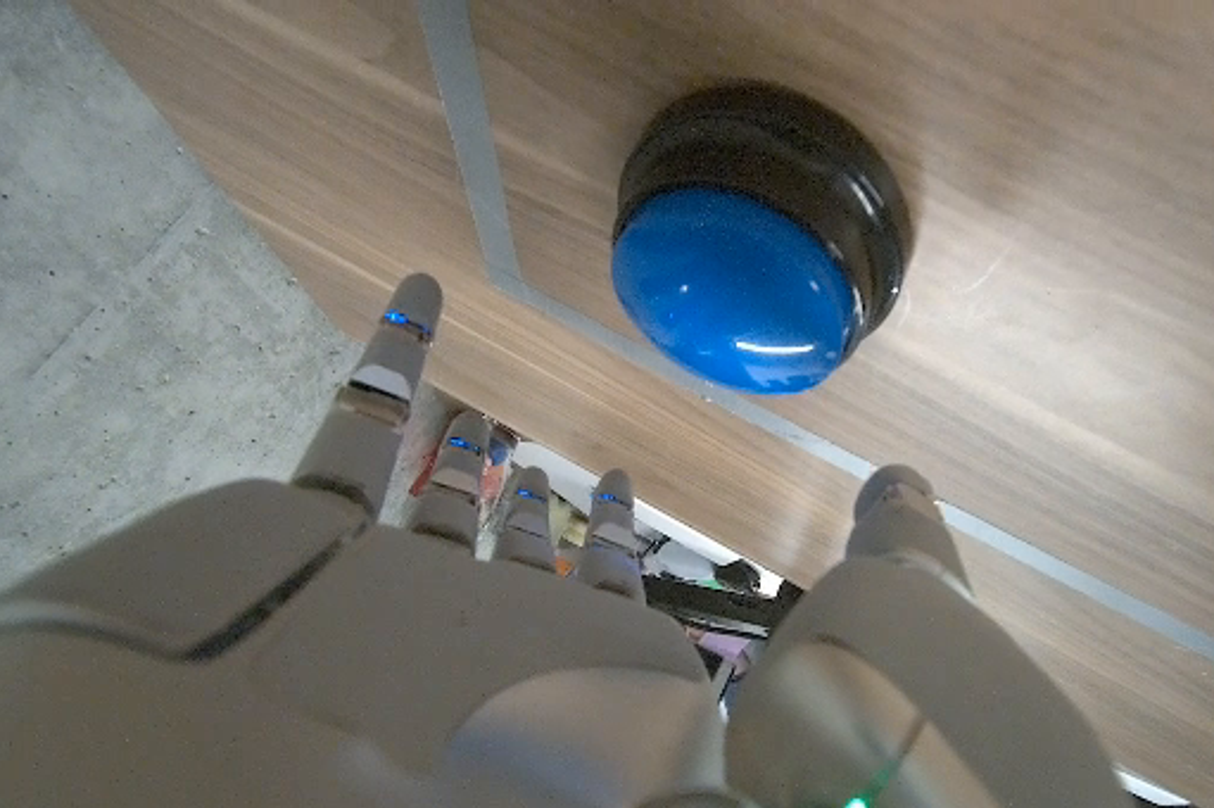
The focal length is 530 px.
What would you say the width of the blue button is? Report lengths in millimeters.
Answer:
66 millimetres
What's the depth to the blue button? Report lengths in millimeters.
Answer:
139 millimetres
